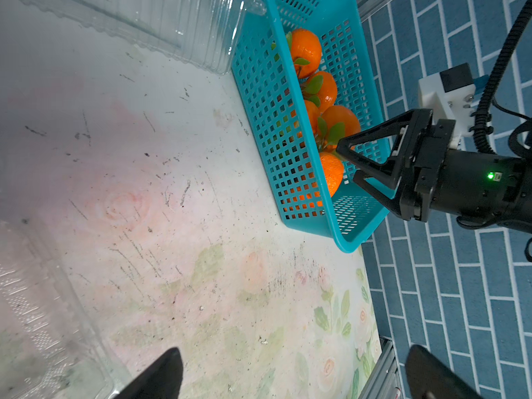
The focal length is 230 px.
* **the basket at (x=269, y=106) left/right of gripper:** Left
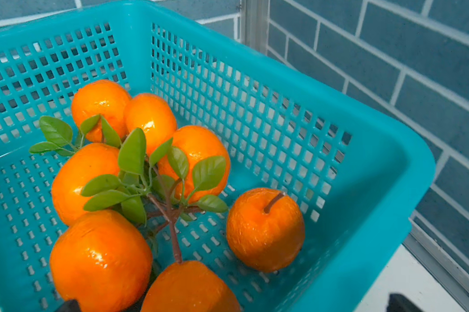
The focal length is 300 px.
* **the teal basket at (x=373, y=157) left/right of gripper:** Right
